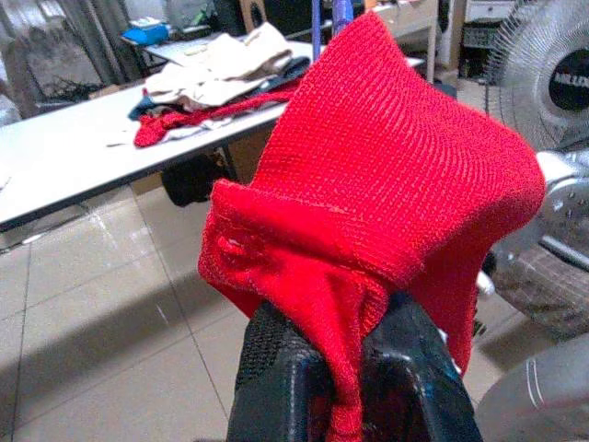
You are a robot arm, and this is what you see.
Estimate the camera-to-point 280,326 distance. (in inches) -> 2.7 inches
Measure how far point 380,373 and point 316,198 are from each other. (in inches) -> 1.3 inches
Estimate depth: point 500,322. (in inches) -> 43.3 inches
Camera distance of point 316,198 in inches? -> 2.8 inches
